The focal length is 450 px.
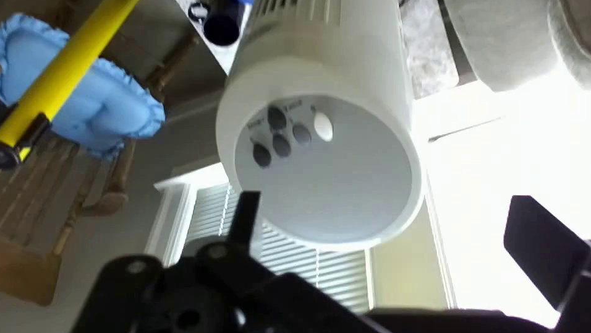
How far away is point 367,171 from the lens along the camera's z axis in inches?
12.59

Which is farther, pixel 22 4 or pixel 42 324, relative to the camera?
pixel 22 4

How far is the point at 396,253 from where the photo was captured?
3.350 ft

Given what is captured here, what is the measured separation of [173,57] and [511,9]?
1.09m

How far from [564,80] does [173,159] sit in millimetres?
1221

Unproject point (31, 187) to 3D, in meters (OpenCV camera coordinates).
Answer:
(-0.896, 0.070, 1.546)

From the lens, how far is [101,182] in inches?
59.56

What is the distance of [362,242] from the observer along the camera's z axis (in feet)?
1.18

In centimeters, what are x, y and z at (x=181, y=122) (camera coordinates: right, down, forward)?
(-44.5, -17.0, 176.7)

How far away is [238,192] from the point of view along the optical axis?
35.3cm

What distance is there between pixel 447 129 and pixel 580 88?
463 mm

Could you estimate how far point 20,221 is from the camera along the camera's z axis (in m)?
1.40

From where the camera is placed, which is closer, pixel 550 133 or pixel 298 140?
pixel 298 140

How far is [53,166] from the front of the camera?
162.0 cm

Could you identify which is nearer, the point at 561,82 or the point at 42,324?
the point at 561,82

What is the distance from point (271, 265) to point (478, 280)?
1.637ft

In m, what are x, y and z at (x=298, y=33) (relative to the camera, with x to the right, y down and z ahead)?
(0.002, -0.093, 0.315)

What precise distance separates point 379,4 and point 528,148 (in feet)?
2.98

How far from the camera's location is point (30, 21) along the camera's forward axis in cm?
120.9

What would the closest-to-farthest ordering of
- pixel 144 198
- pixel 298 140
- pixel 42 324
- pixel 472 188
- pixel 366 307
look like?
pixel 298 140, pixel 366 307, pixel 472 188, pixel 42 324, pixel 144 198

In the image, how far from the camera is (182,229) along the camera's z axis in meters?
1.41

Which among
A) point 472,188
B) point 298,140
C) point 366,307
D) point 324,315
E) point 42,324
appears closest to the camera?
point 324,315

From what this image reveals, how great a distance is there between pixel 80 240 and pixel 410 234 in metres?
1.12
